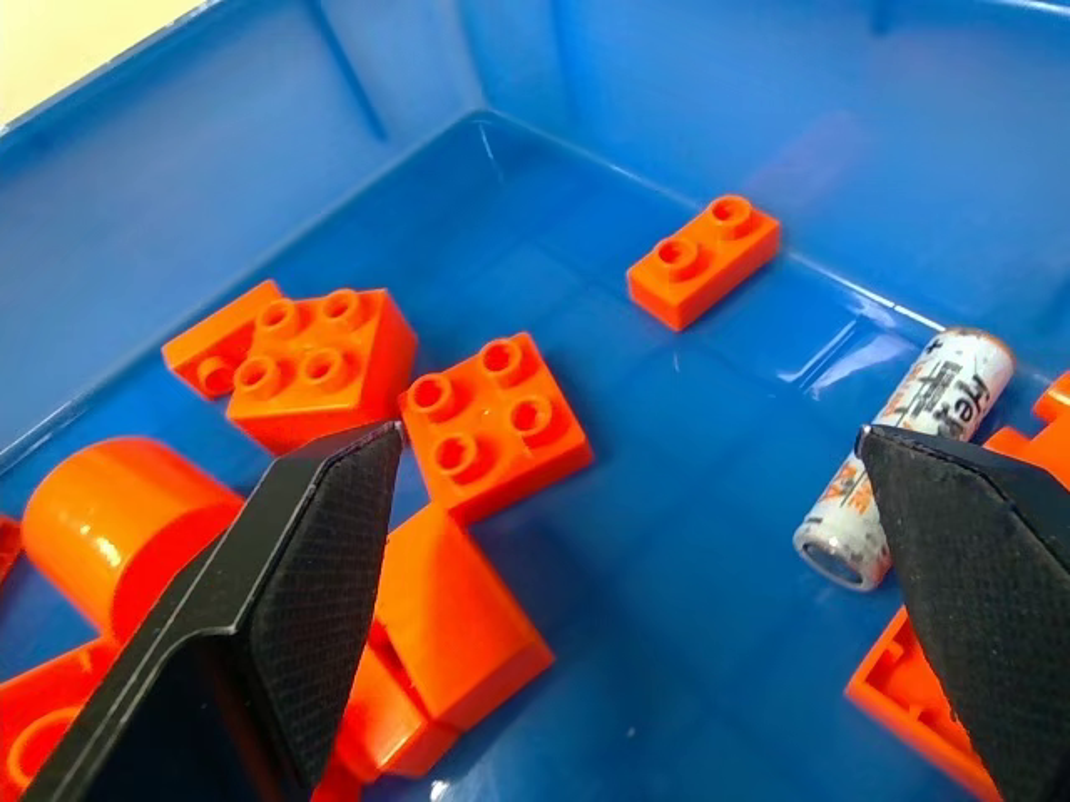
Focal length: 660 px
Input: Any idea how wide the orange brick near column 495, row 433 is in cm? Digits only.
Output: 3.0
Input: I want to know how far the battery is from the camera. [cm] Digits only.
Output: 11.5
